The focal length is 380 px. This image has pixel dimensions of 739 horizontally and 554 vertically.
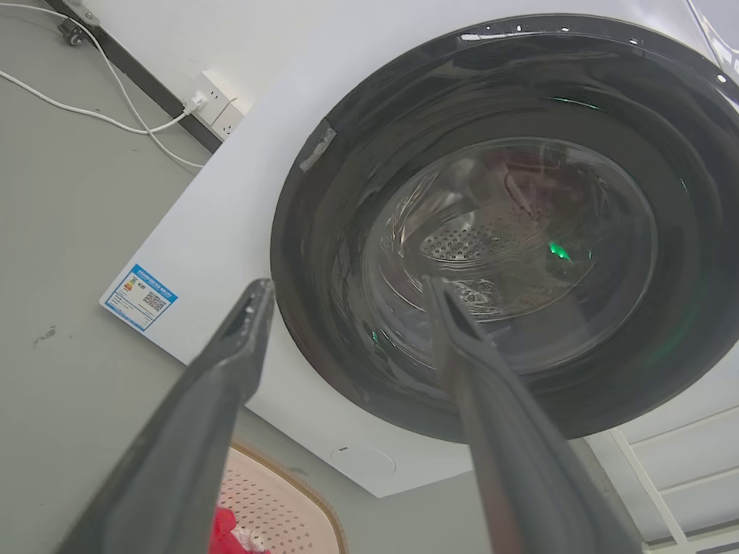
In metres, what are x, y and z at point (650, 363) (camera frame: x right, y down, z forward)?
(0.325, 0.100, 0.442)

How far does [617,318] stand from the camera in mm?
440

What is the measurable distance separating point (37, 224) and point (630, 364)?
88.5 centimetres

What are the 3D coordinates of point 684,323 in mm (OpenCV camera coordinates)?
(339, 50, 408)

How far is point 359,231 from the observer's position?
0.413m

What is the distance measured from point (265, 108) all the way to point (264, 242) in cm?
15.3

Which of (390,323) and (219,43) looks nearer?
(390,323)

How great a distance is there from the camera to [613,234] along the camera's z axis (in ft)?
1.346

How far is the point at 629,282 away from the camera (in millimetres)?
421

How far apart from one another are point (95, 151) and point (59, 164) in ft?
0.315

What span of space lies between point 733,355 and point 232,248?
629 mm

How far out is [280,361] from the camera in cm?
56.9

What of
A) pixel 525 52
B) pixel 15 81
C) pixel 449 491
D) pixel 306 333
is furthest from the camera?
pixel 449 491

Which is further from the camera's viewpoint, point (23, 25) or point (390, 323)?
point (23, 25)

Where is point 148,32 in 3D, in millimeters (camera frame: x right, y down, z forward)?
(-568, -631, 914)

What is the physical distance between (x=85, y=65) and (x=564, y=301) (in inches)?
46.07

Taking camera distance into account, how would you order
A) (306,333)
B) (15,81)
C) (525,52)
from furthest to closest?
(15,81) > (306,333) > (525,52)

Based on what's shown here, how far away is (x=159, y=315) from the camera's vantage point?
55.1 centimetres

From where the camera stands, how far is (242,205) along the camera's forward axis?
0.425 meters

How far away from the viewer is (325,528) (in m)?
0.510

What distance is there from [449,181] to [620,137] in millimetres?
158

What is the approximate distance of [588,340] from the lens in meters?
0.467

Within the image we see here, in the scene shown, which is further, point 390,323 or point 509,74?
point 390,323
